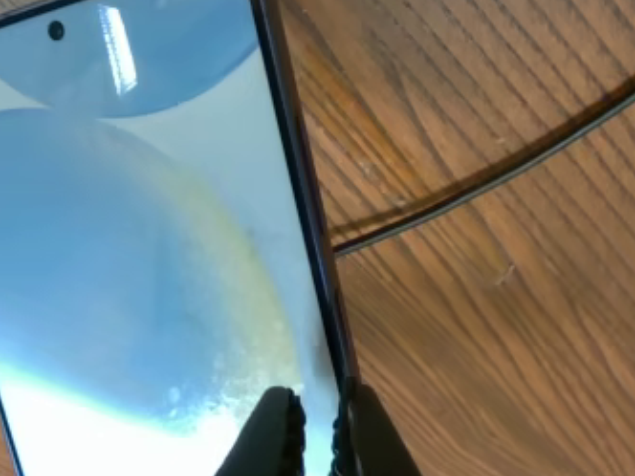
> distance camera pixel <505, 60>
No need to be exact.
I'd say 20 cm.
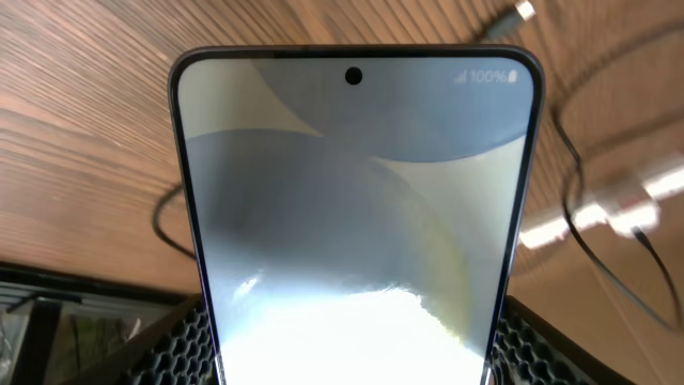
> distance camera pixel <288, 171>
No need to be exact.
I'd say 8 cm.
